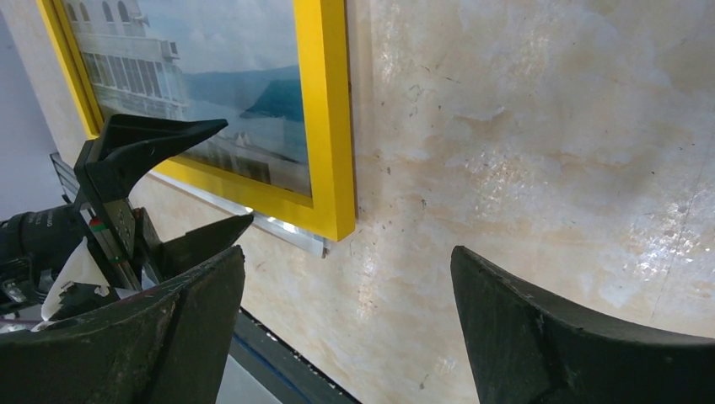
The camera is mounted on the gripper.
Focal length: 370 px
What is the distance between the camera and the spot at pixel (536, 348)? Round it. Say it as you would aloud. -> eight centimetres
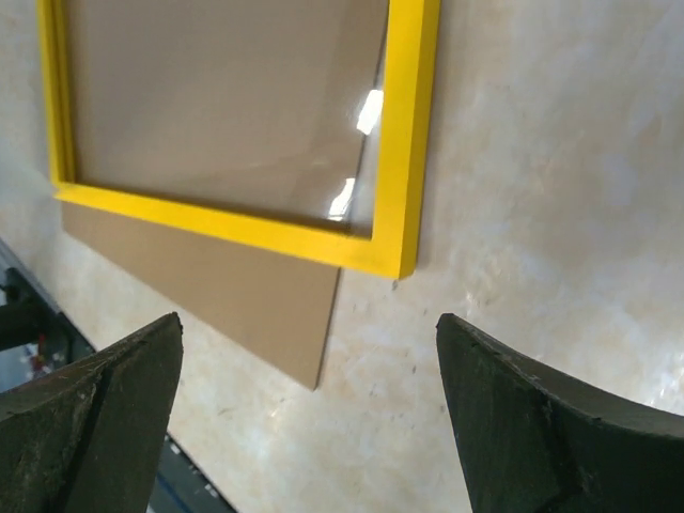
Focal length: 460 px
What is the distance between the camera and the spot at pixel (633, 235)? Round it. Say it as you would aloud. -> twenty-two centimetres
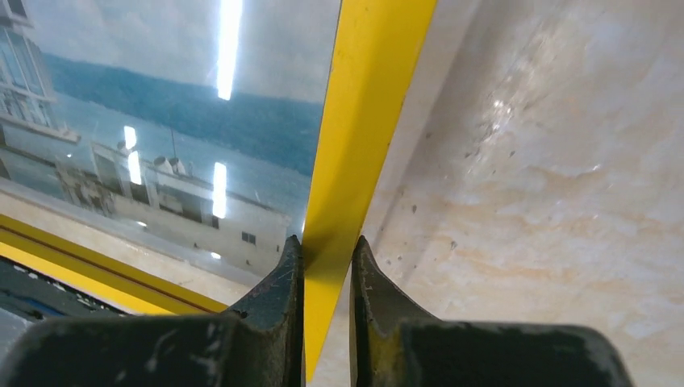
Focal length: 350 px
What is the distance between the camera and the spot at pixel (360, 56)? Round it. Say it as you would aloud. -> nine centimetres
